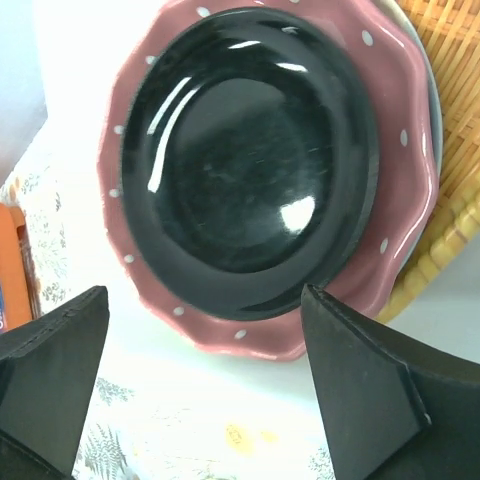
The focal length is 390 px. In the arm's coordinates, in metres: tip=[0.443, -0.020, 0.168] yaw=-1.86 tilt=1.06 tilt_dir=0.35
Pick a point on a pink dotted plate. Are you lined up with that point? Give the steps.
Pink dotted plate: pixel (413, 190)
Where the gripper would land if lowered vertically: (288, 277)
Gap right in the image ≈ 0.048 m
Gap up in the image ≈ 0.041 m
Image right, in the arm's axes = (cos(yaw), sin(yaw)) = (cos(-1.86), sin(-1.86)) = (-0.285, -0.958)
Image up, in the arm's axes = (-sin(yaw), cos(yaw)) = (0.958, -0.285)
Move = gap right * image right + gap up * image up = 0.048 * (-0.285, -0.958) + 0.041 * (0.958, -0.285) = (0.026, -0.058) m
Goal = tip + move = (0.443, -0.020) + (0.026, -0.058) = (0.469, -0.078) m
Distance to move = sqrt(0.026^2 + (-0.058)^2) = 0.064 m
Lined up (within 0.02 m)? 0.064 >= 0.02, so no
